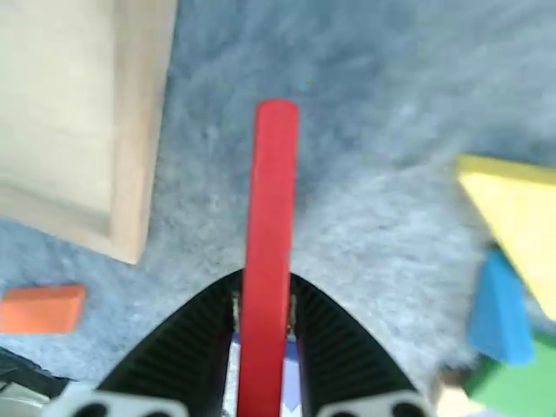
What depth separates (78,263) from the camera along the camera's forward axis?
0.543 ft

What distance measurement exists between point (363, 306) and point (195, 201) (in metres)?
0.074

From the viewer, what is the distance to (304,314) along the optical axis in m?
0.104

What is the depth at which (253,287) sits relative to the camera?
0.304ft

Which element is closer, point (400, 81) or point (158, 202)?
point (400, 81)

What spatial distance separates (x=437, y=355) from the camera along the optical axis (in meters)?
0.162

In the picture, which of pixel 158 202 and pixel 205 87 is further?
pixel 158 202

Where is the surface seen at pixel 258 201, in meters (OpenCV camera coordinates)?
(-0.007, -0.002, 0.093)

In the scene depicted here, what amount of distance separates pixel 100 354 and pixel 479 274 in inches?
7.72

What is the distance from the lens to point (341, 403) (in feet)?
0.250

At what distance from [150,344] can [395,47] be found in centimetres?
8.5

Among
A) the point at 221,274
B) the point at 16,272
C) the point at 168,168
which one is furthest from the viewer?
the point at 16,272

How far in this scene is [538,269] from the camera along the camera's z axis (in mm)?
113

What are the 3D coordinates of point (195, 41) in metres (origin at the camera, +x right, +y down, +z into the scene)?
(-0.023, -0.041, 0.095)

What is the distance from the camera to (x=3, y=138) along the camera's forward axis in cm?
12.5

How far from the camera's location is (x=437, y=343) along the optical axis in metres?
0.156

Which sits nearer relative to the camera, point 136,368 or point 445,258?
point 136,368

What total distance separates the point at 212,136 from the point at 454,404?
149 mm

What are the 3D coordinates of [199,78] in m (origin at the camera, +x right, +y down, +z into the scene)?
(-0.023, -0.034, 0.101)

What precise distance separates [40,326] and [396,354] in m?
0.167

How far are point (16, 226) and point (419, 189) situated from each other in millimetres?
153

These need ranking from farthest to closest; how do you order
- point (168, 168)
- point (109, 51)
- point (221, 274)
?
point (221, 274)
point (168, 168)
point (109, 51)

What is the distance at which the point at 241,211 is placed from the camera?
0.129 m
